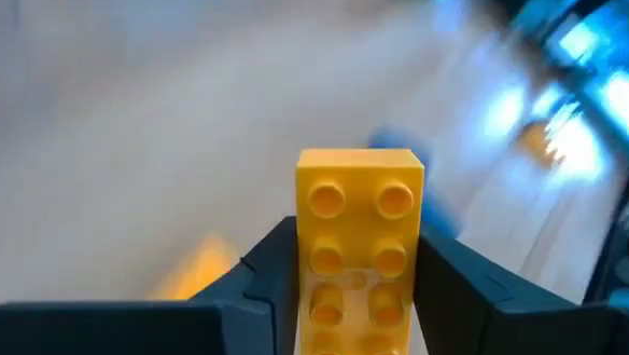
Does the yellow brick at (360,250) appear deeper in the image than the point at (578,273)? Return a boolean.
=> false
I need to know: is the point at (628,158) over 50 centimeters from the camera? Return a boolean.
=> true
